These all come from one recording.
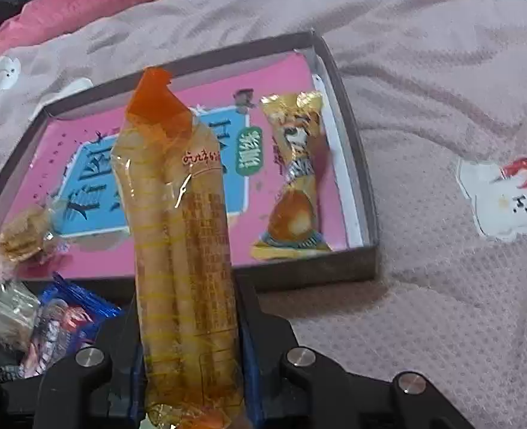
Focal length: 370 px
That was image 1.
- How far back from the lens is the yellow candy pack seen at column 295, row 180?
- 7.5 inches
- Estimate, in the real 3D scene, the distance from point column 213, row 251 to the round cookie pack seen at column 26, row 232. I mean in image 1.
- 7.8 inches
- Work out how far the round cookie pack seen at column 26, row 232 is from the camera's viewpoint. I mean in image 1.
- 8.6 inches
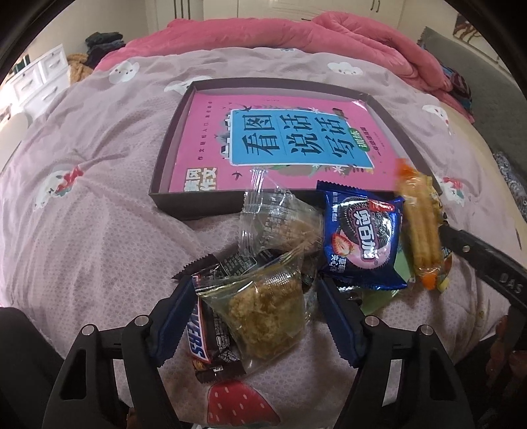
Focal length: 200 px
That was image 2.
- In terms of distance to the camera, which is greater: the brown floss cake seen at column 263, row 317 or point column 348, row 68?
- point column 348, row 68
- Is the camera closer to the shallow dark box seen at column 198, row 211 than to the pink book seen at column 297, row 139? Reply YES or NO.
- YES
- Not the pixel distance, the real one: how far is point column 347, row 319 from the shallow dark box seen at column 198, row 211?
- 5.0 inches
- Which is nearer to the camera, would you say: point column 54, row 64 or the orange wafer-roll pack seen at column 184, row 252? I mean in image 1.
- the orange wafer-roll pack seen at column 184, row 252
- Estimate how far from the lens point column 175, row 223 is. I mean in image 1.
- 3.5 inches
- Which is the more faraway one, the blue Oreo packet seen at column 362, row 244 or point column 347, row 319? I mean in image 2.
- the blue Oreo packet seen at column 362, row 244
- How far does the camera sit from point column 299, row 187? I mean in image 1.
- 7.4 inches
